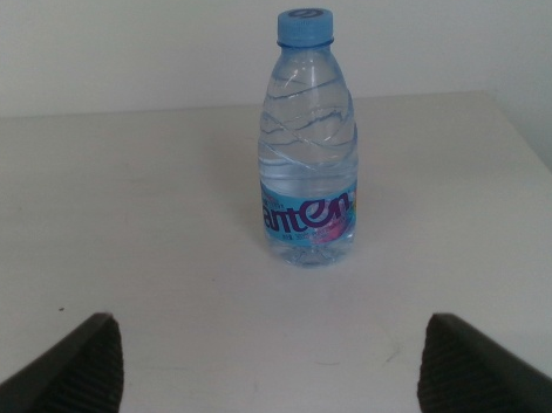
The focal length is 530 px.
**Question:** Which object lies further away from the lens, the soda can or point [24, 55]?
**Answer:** Soda can not found

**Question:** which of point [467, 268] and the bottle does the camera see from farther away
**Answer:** point [467, 268]

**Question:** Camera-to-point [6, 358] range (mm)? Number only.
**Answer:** 315

